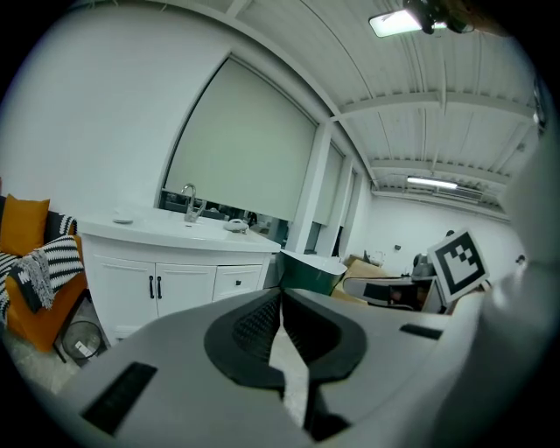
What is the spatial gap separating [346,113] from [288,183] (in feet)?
4.91

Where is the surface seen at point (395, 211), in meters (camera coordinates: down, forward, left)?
(-0.407, 3.346, -3.632)

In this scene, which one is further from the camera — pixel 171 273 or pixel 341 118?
pixel 341 118

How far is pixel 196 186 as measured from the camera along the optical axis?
1.06m

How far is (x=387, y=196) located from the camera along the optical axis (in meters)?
3.56

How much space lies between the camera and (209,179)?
111.8cm

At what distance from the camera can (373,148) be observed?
7.769 ft

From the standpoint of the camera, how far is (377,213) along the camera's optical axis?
371.6 cm

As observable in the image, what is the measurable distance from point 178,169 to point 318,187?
1.76m

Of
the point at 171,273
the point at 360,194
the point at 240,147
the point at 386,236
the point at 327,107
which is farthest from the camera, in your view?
the point at 386,236

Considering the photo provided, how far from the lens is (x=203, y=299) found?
2.037 feet

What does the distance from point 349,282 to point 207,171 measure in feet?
4.35

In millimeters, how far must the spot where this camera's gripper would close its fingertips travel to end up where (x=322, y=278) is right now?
1160

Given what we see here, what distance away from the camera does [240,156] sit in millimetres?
1249

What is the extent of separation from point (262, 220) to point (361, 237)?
3.19m

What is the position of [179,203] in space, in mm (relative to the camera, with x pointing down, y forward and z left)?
(-208, 1125, 993)

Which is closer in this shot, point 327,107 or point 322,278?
point 322,278

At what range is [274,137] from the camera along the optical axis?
1.45 metres

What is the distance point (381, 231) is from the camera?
3.57m

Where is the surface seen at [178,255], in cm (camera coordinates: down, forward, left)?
(14.6, 51.6, 46.5)

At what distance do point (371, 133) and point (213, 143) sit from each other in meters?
2.78

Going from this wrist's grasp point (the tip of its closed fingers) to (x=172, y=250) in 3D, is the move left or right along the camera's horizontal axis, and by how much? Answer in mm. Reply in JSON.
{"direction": "left", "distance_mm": 488}

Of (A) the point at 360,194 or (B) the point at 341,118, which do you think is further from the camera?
(A) the point at 360,194

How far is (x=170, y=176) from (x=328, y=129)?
2304 millimetres

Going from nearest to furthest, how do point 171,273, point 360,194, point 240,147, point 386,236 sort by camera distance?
point 171,273, point 240,147, point 360,194, point 386,236

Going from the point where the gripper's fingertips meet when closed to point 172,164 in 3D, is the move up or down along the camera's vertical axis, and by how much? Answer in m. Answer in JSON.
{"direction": "up", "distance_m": 0.557}

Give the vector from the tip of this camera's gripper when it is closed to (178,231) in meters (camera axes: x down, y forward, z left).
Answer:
(-0.018, 0.455, 0.509)
